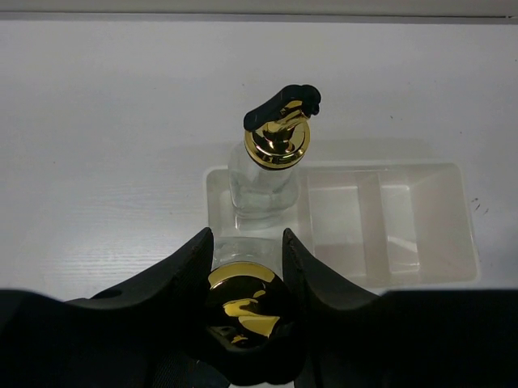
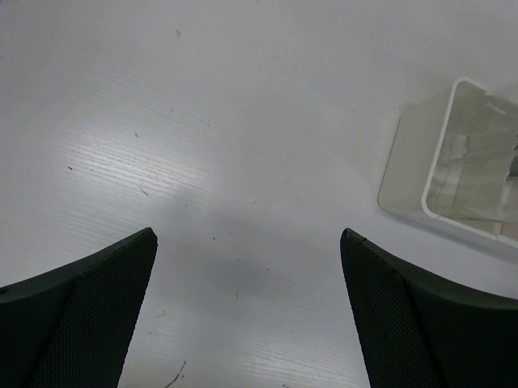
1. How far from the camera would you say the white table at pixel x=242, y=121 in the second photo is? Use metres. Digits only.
0.345
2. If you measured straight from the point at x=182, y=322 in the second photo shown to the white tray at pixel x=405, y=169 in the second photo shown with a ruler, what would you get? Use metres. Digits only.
0.285
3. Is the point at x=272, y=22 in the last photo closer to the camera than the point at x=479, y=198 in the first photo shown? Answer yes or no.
Yes
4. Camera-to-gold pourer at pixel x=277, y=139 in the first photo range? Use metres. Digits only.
0.163
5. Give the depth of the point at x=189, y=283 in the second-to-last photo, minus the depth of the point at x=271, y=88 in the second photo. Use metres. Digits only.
-0.254
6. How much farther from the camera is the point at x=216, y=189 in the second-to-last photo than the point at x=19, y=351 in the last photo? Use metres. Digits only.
0.344
